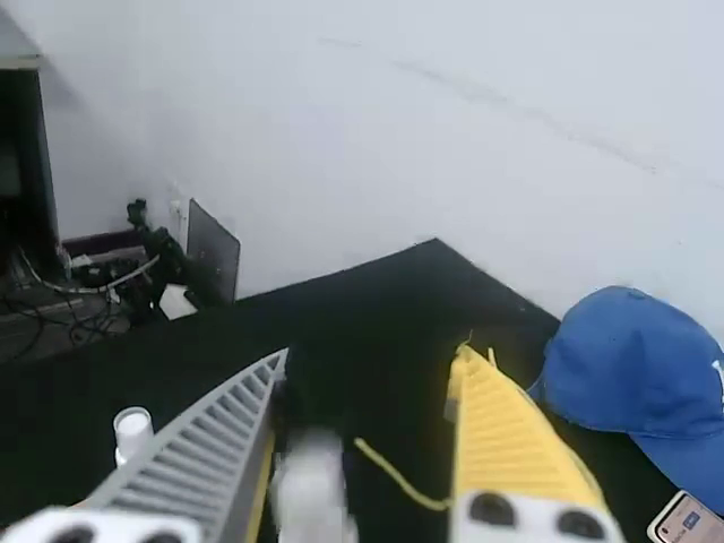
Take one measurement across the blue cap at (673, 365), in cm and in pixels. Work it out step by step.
Actual span ≈ 13.1 cm
Edges: (630, 436), (698, 325)
Span in the image = √((698 - 630)² + (436 - 325)²) = 130 px
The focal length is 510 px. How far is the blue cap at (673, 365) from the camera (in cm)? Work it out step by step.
Depth = focal length × actual span / span in the image = 510 × 13.1 / 130 = 51.4 cm
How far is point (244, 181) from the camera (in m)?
1.281
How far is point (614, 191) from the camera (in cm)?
63.5
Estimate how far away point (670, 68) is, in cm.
55.4
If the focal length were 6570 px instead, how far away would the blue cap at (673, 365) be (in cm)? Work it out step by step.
Depth = focal length × actual span / span in the image = 6570 × 13.1 / 130 = 662.1 cm
